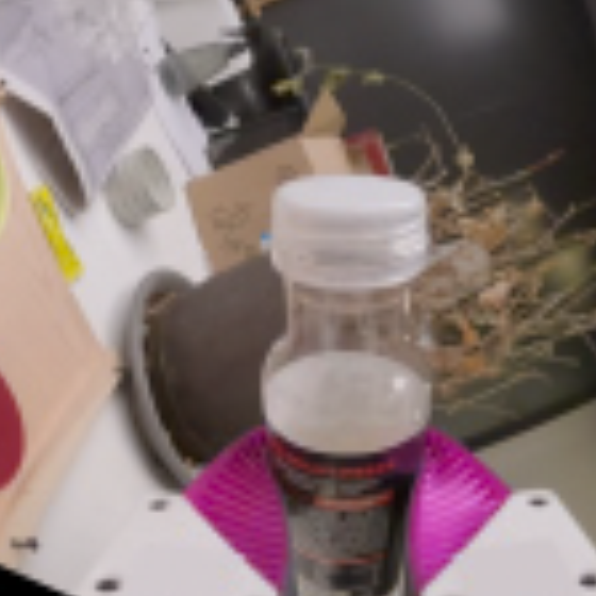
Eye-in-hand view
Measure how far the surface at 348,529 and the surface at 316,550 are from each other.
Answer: 19 mm
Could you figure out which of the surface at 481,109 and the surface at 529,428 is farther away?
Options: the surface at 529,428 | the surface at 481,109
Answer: the surface at 529,428
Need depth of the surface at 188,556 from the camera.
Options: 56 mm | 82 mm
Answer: 82 mm
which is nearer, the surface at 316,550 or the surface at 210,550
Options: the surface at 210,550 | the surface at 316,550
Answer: the surface at 210,550
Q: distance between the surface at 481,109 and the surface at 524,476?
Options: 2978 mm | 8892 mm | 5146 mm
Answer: 2978 mm
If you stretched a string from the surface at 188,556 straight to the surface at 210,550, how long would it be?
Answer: 5 mm
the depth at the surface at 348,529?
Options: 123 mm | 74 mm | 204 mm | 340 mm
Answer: 123 mm
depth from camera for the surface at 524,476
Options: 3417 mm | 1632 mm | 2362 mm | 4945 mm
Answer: 3417 mm
